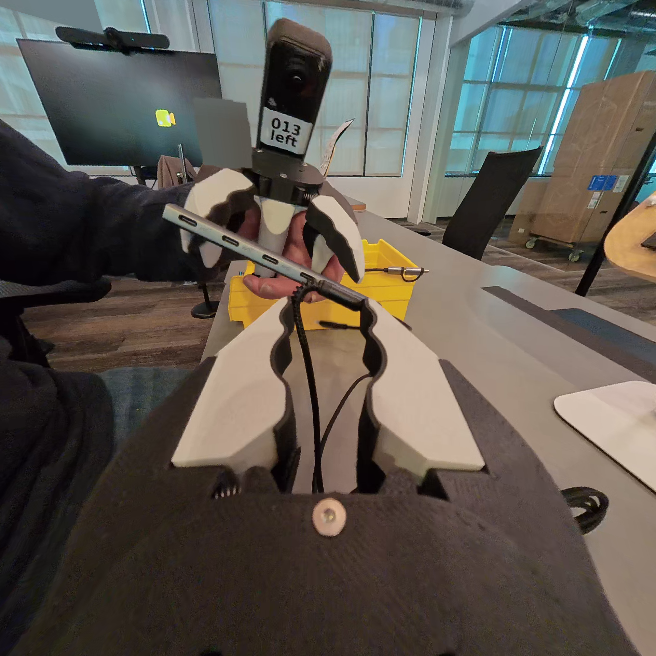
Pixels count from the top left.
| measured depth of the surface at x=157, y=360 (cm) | 152 |
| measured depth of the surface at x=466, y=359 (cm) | 40 |
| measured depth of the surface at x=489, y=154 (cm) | 127 |
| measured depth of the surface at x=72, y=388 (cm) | 31 |
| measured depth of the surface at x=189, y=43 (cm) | 349 |
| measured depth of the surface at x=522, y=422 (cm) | 30 |
